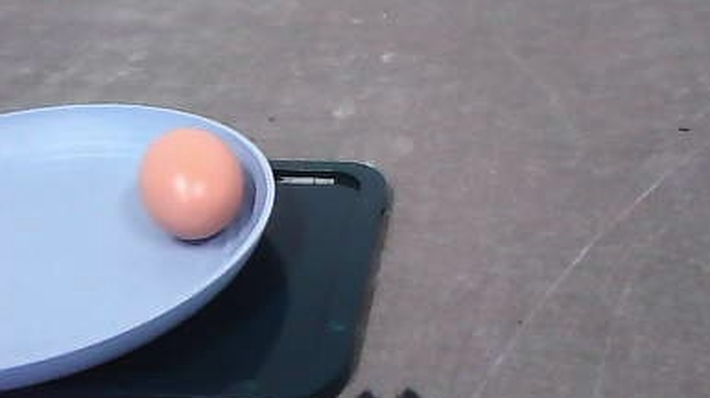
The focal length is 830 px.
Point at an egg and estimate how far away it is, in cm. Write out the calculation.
Location: (190, 172)
Edge pixels: (153, 143), (231, 221)
Apparent span = √((231 − 153)² + (221 − 143)²) = 110 px
True span ≈ 4.7 cm
Distance from the camera = focal length × true span ÷ apparent span = 830 × 4.7 ÷ 110 = 35.5 cm
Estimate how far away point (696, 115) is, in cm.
46.7
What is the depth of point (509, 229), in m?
0.38
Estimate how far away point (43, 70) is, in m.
0.54
